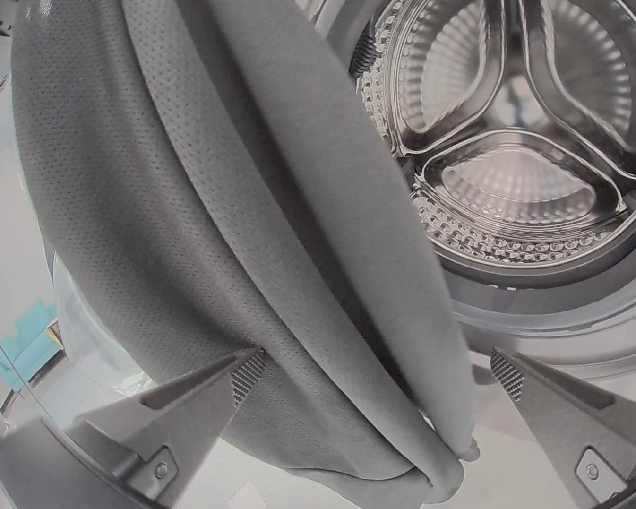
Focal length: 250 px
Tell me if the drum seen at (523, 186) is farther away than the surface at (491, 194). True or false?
false
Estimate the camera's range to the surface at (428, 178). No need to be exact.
The distance from the camera to the surface at (428, 178) is 0.47 m.
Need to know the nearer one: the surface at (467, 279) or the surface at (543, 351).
Of the two, the surface at (467, 279) and the surface at (543, 351), the one nearest the camera is the surface at (543, 351).
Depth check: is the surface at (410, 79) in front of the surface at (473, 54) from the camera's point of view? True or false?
false
